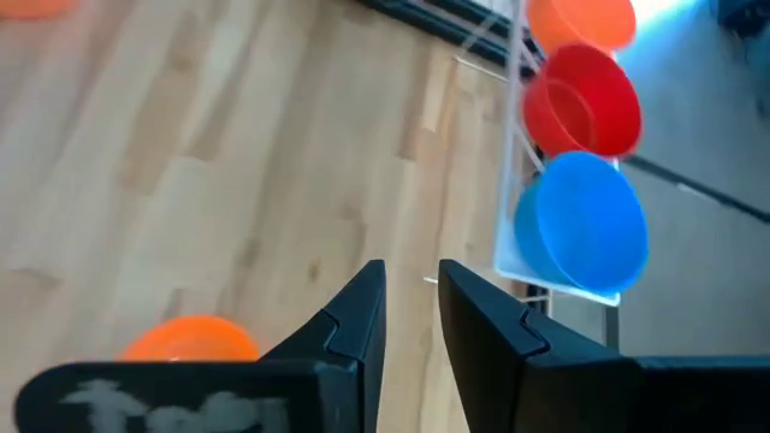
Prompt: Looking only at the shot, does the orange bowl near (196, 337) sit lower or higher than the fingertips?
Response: Lower

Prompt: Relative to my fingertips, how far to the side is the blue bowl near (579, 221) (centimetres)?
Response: 17.4 centimetres to the right

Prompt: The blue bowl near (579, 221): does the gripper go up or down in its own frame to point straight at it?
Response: Down

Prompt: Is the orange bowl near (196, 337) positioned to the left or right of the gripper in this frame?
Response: Left

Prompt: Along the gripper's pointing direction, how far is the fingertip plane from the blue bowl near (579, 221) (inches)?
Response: 9.7 inches

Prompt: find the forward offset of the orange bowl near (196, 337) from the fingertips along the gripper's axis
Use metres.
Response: 0.191 metres

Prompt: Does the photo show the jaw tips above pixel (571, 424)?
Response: Yes

